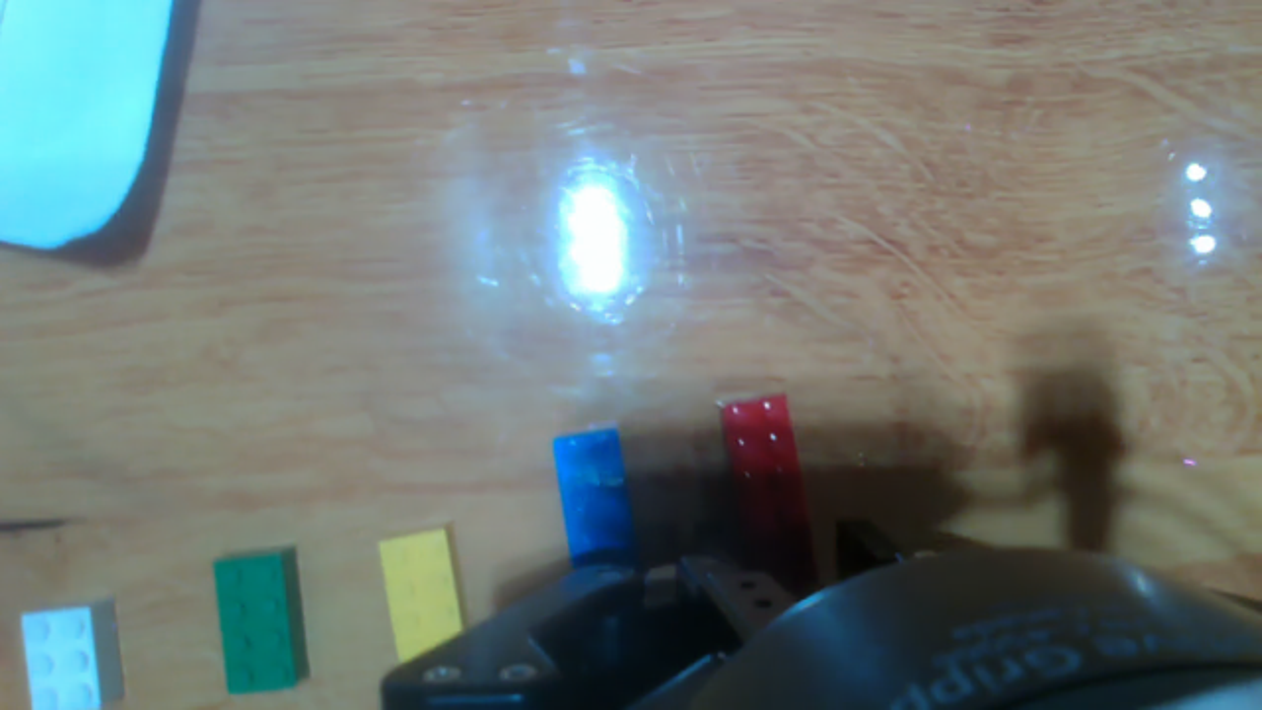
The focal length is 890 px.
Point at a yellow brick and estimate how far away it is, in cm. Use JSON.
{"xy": [422, 594], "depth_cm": 21.4}
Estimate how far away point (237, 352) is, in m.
0.222
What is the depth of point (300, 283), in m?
0.222
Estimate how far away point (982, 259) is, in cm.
22.7
